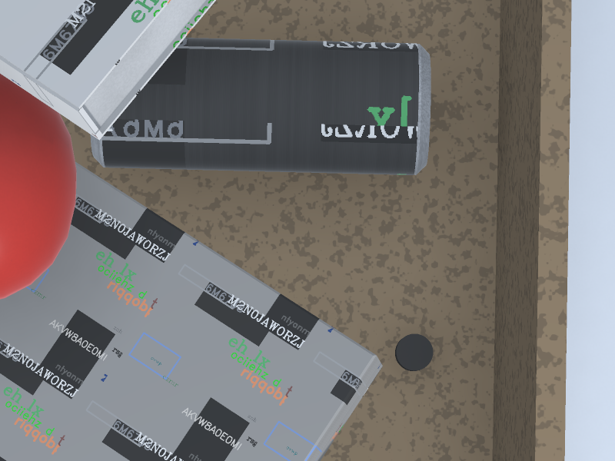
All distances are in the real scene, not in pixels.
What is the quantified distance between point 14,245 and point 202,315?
3.26 inches

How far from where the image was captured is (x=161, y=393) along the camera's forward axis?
797 millimetres

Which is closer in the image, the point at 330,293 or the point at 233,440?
the point at 233,440

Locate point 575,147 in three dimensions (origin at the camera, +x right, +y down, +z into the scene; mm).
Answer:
(111, -35, 941)

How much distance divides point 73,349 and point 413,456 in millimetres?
184

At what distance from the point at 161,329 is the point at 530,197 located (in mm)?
139

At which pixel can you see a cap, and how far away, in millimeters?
[413, 352], 918 millimeters

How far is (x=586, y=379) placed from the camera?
933 millimetres

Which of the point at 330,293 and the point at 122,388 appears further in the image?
the point at 330,293

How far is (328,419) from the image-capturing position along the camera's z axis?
2.585 feet

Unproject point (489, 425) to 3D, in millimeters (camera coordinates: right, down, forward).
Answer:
(75, 80, 929)

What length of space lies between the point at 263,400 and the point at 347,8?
216 mm

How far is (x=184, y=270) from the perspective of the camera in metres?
0.806

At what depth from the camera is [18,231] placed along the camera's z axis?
748mm

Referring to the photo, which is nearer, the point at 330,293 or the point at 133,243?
the point at 133,243

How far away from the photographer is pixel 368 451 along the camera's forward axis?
92.8cm

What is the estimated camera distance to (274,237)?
0.935 meters

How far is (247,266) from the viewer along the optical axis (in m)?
0.934
